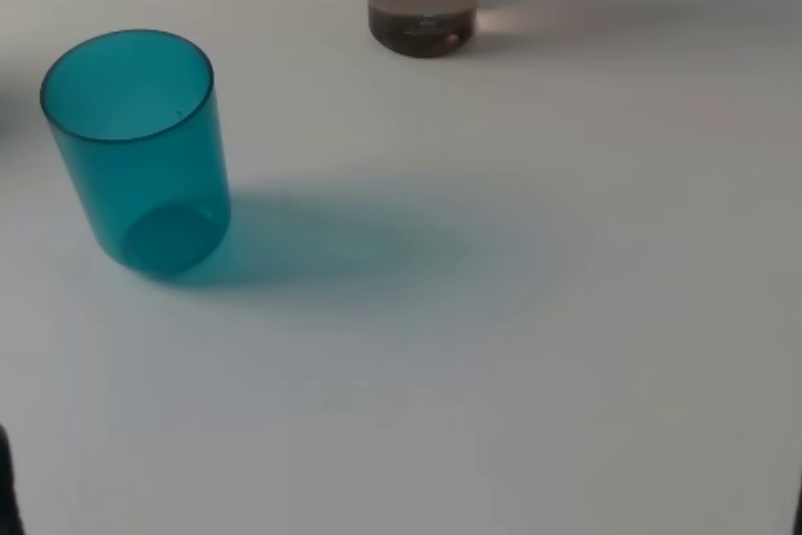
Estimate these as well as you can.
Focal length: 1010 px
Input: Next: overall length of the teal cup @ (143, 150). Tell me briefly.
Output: About 11.1 cm.
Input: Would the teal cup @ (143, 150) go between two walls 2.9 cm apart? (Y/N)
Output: N
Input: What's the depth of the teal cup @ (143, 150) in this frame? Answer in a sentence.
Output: I'd say 39.6 cm.
